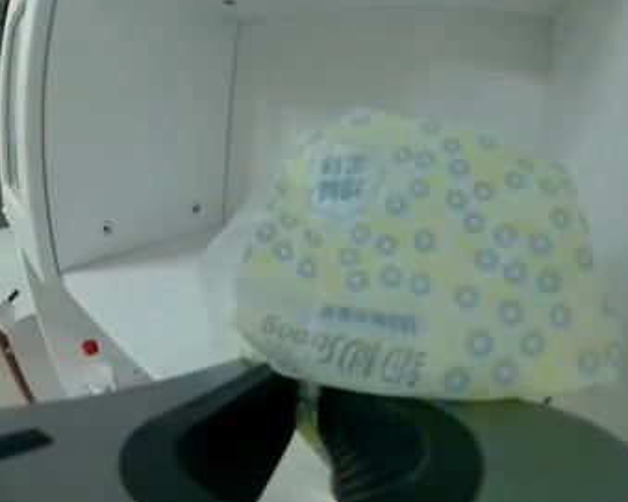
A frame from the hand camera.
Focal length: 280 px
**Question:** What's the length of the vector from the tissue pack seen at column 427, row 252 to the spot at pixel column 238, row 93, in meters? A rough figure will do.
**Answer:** 0.37

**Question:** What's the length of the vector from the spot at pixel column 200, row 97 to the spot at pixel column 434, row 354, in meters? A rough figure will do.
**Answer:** 0.36

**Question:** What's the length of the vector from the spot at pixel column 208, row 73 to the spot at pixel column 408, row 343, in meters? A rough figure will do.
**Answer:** 0.37

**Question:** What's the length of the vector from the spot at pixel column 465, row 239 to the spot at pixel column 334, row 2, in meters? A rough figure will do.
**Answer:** 0.31

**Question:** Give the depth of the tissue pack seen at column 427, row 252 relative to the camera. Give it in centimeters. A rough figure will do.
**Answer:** 7

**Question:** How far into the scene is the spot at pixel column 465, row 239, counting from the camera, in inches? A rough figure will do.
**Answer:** 3

